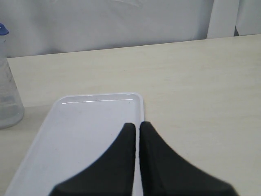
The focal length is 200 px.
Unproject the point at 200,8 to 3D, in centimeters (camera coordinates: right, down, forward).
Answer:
(22.8, -26.2, 65.1)

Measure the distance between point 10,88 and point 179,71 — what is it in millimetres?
392

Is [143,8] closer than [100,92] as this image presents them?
No

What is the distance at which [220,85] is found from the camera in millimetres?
468

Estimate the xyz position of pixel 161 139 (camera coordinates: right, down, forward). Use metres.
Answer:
(0.015, 0.023, 0.093)

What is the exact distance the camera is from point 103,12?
0.649m

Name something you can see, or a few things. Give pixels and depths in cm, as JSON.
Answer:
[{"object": "white tray", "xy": [81, 134], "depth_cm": 37.4}, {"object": "container", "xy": [8, 102], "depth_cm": 38.9}]

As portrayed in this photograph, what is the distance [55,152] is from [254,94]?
16.31 inches

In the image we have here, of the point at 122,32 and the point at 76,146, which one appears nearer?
the point at 76,146

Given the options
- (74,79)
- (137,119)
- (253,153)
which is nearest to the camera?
(253,153)

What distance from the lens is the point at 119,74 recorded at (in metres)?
0.555

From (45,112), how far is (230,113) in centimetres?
38.2

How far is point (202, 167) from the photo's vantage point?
0.299 m

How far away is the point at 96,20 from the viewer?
0.663 meters

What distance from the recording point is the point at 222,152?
1.043 feet

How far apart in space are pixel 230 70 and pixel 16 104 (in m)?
0.505

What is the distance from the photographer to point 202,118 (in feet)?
1.256

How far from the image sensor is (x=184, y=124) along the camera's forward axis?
375 millimetres
